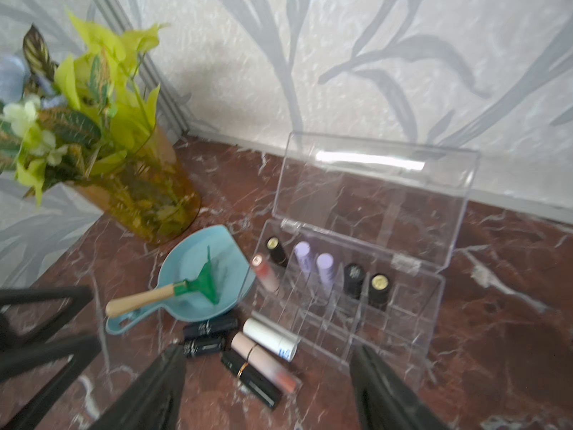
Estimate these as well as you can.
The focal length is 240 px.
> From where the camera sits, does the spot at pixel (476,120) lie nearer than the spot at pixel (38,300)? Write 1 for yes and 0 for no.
0
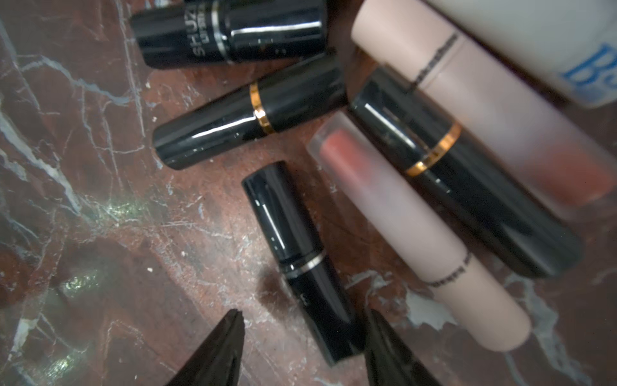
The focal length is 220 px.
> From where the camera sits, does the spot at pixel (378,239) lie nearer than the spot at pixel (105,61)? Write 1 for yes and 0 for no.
1
